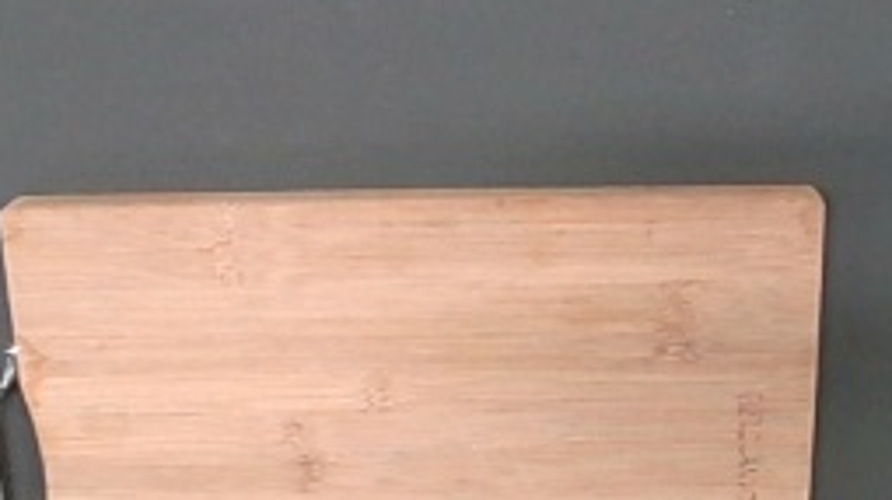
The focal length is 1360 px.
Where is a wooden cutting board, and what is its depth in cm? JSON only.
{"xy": [390, 452], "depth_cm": 57.5}
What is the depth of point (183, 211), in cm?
54.7
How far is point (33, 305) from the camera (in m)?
0.558
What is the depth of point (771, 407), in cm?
56.2
